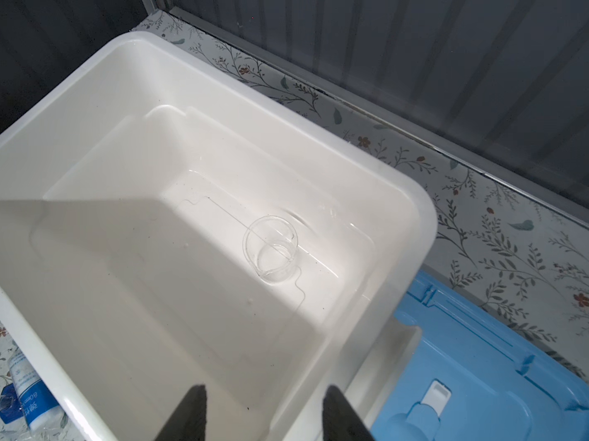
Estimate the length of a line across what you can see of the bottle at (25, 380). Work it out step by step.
Physical span ≈ 9.1 cm
Opposite edges: (12, 354), (50, 427)
Apparent span = sqrt((50 - 12)^2 + (427 - 354)^2) = 82 px
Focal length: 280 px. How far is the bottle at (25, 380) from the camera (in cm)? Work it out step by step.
Depth = focal length * physical span / apparent span = 280 * 9.1 / 82 = 31.1 cm
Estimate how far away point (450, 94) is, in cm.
36.9
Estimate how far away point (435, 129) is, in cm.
41.7
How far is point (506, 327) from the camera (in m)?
0.29
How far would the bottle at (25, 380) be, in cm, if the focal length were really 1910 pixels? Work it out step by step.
Depth = focal length * physical span / apparent span = 1910 * 9.1 / 82 = 212.0 cm
